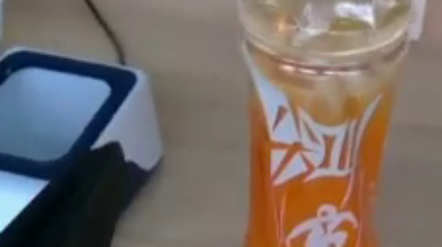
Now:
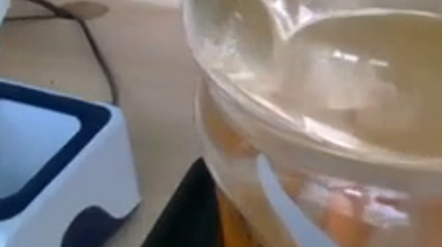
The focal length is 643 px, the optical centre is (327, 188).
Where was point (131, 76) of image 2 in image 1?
[131, 33]
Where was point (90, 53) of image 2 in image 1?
[88, 11]
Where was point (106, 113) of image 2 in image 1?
[132, 77]
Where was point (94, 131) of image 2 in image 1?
[124, 94]
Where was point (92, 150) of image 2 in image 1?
[124, 112]
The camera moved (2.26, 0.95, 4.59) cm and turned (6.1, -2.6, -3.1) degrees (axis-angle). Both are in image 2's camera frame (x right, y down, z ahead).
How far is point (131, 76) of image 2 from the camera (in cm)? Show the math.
Same point in image 1: (131, 33)
Lens distortion: small
With the camera's turn undone = (131, 33) rotated by (-6.1, 2.6, 3.1) degrees = (173, 96)
Parallax in x = 173 - 131 = 42 px
Pixels from centre = 173 - 327 = -154 px
Depth = (focal length * move right - pixels from centre * move ahead) / parallax = (643 * 2.26 - (-154) * 4.59) / 42 = (1453.18 - (-706.86)) / 42 = 2160.04 / 42 = 51.4 cm
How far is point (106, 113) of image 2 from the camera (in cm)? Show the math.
Same point in image 1: (132, 77)
Lens distortion: small
With the camera's turn undone = (132, 77) rotated by (-6.1, 2.6, 3.1) degrees = (170, 138)
Parallax in x = 170 - 106 = 64 px
Pixels from centre = 170 - 327 = -157 px
Depth = (focal length * move right - pixels from centre * move ahead) / parallax = (643 * 2.26 - (-157) * 4.59) / 64 = (1453.18 - (-720.63)) / 64 = 2173.81 / 64 = 34.0 cm
